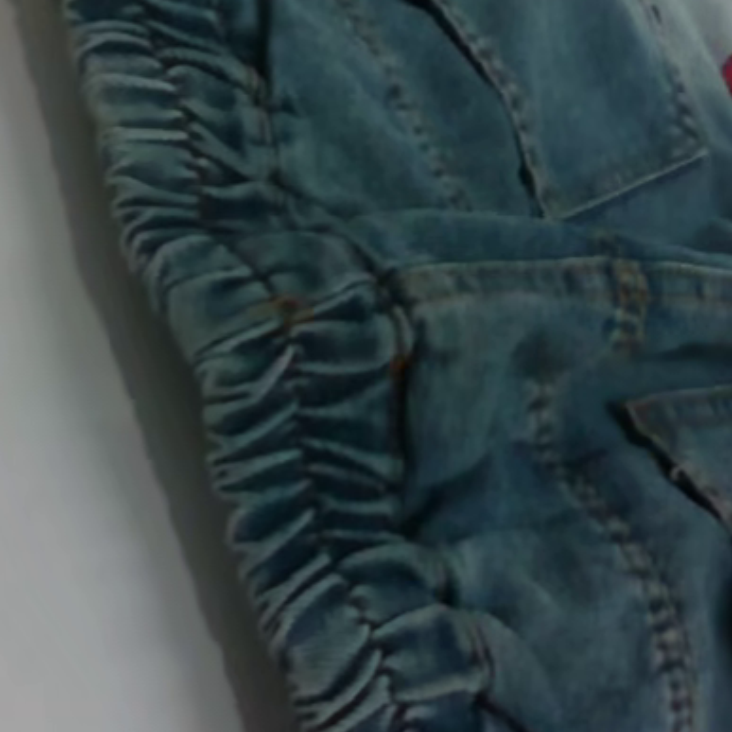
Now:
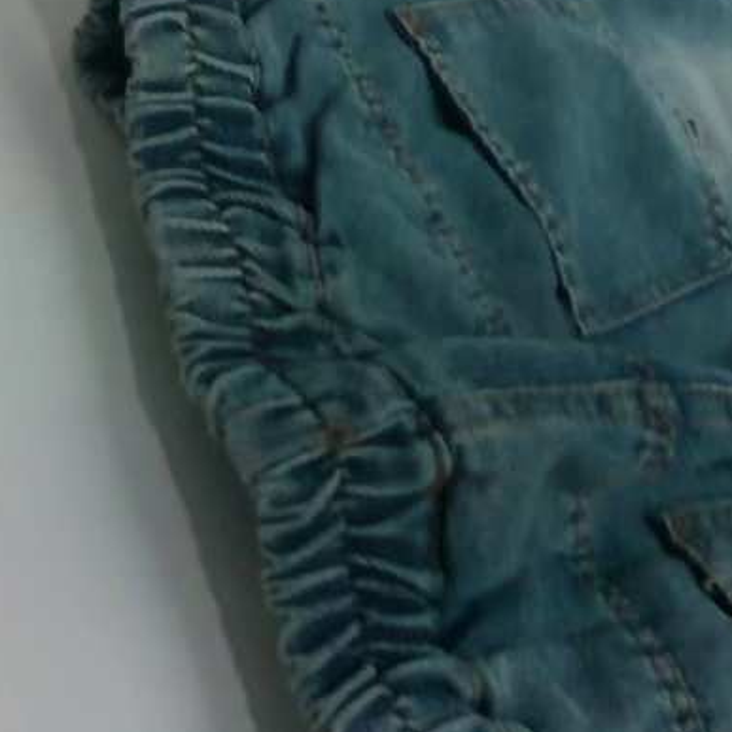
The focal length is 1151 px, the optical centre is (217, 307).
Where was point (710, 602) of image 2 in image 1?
[677, 491]
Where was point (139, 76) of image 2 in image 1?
out of view
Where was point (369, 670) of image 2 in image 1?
[324, 558]
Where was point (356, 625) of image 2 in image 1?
[310, 511]
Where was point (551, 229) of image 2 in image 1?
[514, 108]
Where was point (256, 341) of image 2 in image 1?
[203, 210]
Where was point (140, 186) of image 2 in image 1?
[76, 38]
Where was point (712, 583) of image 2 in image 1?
[678, 471]
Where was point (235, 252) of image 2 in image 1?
[181, 114]
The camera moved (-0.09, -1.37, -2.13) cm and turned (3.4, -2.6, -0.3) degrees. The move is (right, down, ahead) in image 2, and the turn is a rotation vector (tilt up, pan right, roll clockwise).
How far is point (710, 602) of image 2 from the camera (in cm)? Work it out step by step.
Same point in image 1: (677, 491)
Lens distortion: small
With the camera's turn undone = (677, 491) rotated by (-3.4, 2.6, 0.3) degrees = (743, 569)
Parallax in x = 743 − 710 = 33 px
Pixels from centre = 743 − 217 = 526 px
Depth = (focal length × move right − pixels from centre × move ahead) ÷ parallax = (1151 × (-0.09) − 526 × (-2.13)) ÷ 33 = (-103.59 − (-1120.38)) ÷ 33 = 1016.79 ÷ 33 = 30.8 cm
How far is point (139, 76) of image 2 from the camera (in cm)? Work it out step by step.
Same point in image 1: out of view, so can't triangulate
Depth by eye ≈ 27.2 cm
